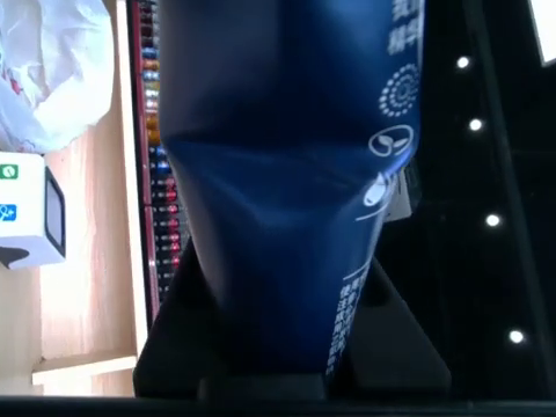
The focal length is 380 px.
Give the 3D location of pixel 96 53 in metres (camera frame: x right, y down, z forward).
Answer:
(-0.297, -0.254, 0.599)

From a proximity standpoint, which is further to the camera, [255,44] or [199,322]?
[199,322]

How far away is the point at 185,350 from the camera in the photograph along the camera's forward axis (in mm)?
70

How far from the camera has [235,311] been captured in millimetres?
63

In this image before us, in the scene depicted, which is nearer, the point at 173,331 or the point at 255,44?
the point at 255,44

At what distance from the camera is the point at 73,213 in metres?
0.713

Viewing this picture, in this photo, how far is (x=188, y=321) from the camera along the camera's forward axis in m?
0.076

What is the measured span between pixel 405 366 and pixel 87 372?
2.161ft

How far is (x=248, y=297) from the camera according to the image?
6.1 centimetres

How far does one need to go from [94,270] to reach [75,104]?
12.35 inches

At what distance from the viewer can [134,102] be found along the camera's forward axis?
71.3 cm

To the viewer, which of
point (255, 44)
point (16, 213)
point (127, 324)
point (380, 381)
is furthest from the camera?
point (127, 324)

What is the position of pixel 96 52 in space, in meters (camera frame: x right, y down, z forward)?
(-0.297, -0.255, 0.599)

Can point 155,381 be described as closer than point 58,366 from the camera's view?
Yes

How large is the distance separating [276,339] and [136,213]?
65.5 centimetres

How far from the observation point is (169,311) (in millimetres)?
78

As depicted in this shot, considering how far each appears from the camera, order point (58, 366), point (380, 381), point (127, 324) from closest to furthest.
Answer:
point (380, 381), point (58, 366), point (127, 324)

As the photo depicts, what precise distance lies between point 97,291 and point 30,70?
402 mm

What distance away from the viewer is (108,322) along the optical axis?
694 millimetres

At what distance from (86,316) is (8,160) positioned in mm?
412

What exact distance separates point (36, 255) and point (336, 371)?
1.431ft

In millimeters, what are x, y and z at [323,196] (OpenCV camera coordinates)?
(6, -2, 52)

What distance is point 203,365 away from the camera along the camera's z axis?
2.69 inches
